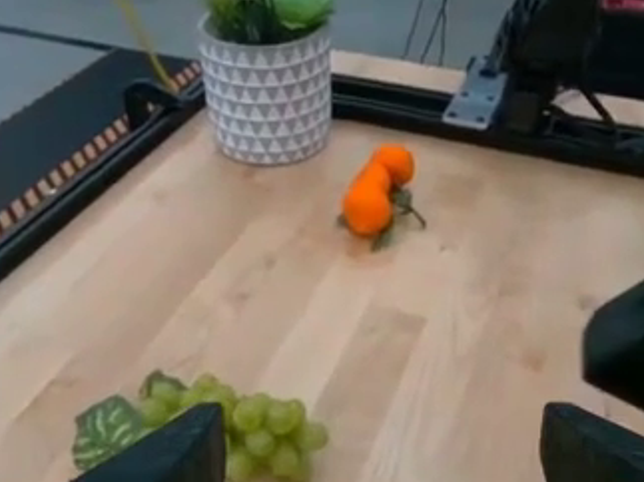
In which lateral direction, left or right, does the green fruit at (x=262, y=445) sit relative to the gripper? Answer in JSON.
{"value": "left"}
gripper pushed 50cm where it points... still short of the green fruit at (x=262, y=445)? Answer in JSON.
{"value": false}
